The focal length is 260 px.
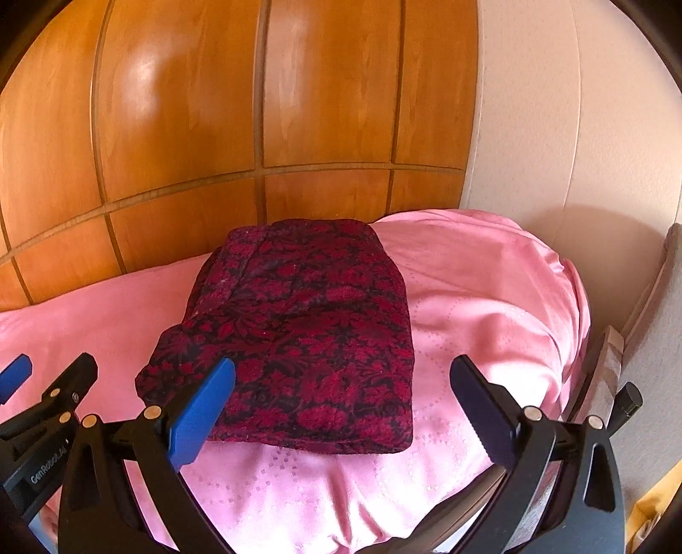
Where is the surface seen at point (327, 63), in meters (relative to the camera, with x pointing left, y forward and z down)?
(0.024, 0.418, -0.476)

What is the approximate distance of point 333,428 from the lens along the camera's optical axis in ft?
0.462

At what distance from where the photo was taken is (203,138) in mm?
426

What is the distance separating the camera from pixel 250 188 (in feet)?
1.791

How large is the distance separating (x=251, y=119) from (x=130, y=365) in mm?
493

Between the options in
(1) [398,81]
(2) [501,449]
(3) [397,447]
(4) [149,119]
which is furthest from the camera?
(1) [398,81]

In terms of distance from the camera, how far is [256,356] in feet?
0.493

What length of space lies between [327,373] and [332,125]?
0.560 metres

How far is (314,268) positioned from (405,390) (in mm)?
121

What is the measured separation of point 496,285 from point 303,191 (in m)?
0.474

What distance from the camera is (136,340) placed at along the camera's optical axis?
0.301 m

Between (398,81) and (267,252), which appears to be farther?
(398,81)

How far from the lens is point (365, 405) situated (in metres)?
0.149

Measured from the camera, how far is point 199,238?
0.559 m

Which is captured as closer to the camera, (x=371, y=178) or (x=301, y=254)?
(x=301, y=254)

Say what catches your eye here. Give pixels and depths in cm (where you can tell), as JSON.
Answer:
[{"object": "pale wall", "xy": [554, 128]}, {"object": "garment", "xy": [298, 320], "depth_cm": 18.1}, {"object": "bedspread", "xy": [490, 298], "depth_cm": 35.7}]

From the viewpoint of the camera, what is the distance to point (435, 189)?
78.9 cm

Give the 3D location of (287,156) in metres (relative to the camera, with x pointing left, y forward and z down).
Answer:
(0.112, 0.534, -0.288)
